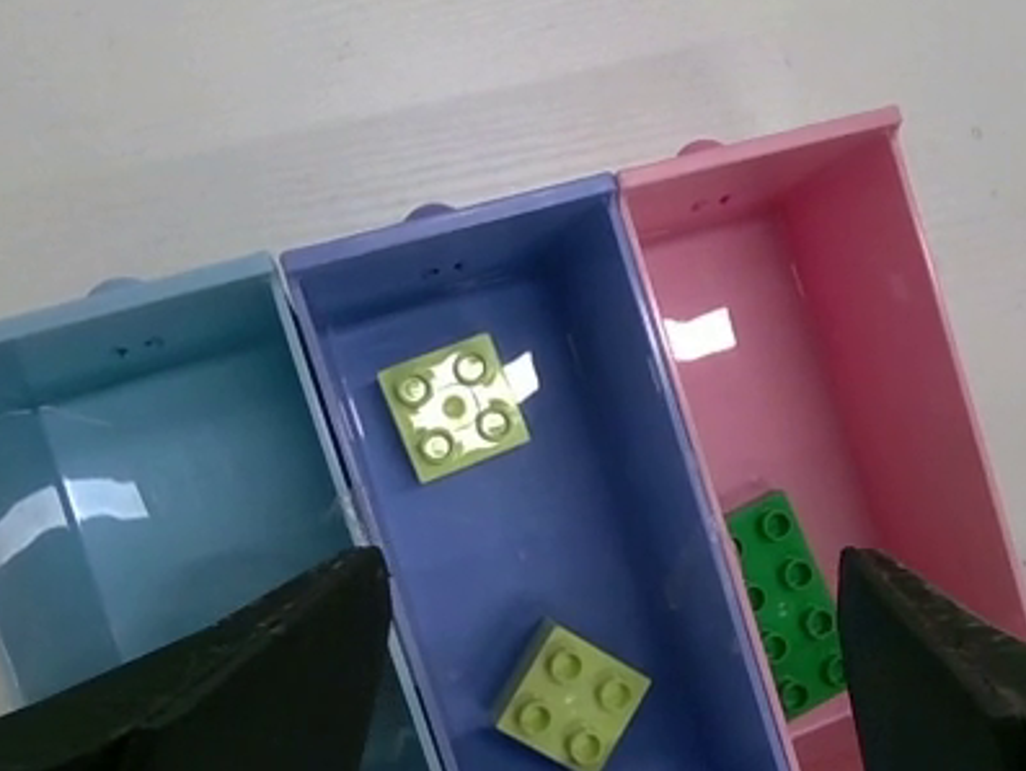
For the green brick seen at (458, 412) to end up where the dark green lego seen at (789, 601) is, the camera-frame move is 9.2 cm to the right, 5.4 cm down and 3.3 cm forward.
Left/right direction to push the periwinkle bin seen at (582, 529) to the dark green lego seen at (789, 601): right.
